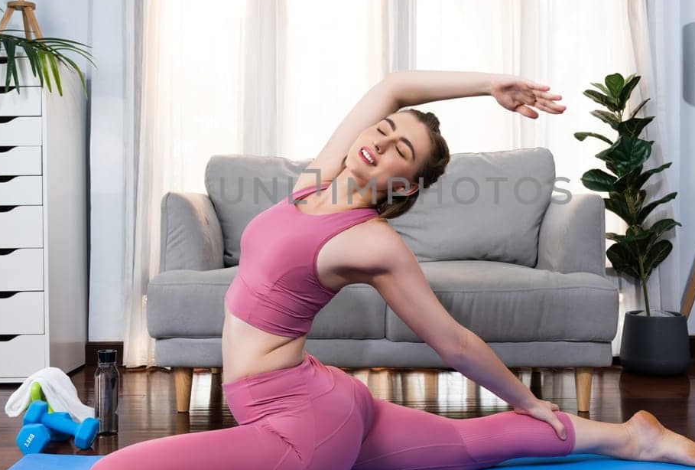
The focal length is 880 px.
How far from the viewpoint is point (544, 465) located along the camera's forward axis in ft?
7.33

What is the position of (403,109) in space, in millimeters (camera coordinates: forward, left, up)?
(1918, -123, 277)

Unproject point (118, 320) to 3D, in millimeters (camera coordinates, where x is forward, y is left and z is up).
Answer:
(4099, 1043, -385)

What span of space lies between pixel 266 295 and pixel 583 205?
5.36ft

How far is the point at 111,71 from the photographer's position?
4.09 meters

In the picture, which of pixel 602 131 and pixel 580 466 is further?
pixel 602 131

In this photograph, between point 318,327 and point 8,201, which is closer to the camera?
point 318,327

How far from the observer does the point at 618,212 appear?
374 cm

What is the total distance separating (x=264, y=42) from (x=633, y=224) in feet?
5.99

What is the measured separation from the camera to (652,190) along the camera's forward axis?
396 centimetres

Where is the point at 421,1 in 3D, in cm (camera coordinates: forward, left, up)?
(402, -34, 108)

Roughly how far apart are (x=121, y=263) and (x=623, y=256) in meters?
2.25

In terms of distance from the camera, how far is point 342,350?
290 centimetres

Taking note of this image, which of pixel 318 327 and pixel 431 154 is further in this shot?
pixel 318 327

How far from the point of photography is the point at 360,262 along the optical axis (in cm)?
178

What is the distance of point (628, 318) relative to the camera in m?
3.68

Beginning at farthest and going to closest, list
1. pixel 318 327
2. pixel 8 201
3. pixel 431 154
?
pixel 8 201 > pixel 318 327 > pixel 431 154

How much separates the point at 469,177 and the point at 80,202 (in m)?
1.76

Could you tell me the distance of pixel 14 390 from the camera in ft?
11.4

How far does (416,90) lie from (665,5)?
250cm

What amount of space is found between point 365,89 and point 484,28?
63 cm

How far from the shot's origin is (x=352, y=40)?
4035 mm

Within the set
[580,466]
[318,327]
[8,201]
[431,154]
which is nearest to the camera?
[431,154]
